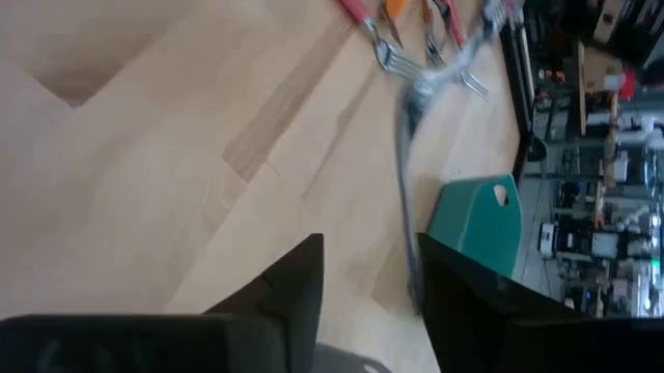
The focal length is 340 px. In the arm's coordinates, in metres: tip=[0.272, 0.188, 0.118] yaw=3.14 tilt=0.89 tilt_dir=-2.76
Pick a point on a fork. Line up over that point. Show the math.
Fork: at (397, 63)
Where the gripper would land: (196, 211)
Gap right in the image: about 0.218 m
Gap up in the image: about 0.129 m
Image right, in the arm's axes = (cos(yaw), sin(yaw)) = (cos(3.14), sin(3.14)) = (-1.000, 0.002)
Image up, in the arm's axes = (-sin(yaw), cos(yaw)) = (-0.002, -1.000)
Move = gap right * image right + gap up * image up = 0.218 * (-1.000, 0.002) + 0.129 * (-0.002, -1.000) = (-0.218, -0.129) m
Target = tip + move = (0.272, 0.188) + (-0.218, -0.129) = (0.054, 0.059) m
Length of the move = sqrt((-0.218)^2 + (-0.129)^2) = 0.253 m
Already lined up (within 0.02 m)? 0.253 >= 0.02, so no
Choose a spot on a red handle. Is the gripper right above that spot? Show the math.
Red handle: at (358, 15)
Where the gripper would land: (196, 211)
Gap right in the image: about 0.143 m
Gap up in the image: about 0.152 m
Image right, in the arm's axes = (cos(yaw), sin(yaw)) = (cos(3.14), sin(3.14)) = (-1.000, 0.002)
Image up, in the arm's axes = (-sin(yaw), cos(yaw)) = (-0.002, -1.000)
Move = gap right * image right + gap up * image up = 0.143 * (-1.000, 0.002) + 0.152 * (-0.002, -1.000) = (-0.143, -0.152) m
Target = tip + move = (0.272, 0.188) + (-0.143, -0.152) = (0.129, 0.036) m
Length of the move = sqrt((-0.143)^2 + (-0.152)^2) = 0.209 m
Lined up (within 0.02 m)? 0.209 >= 0.02, so no
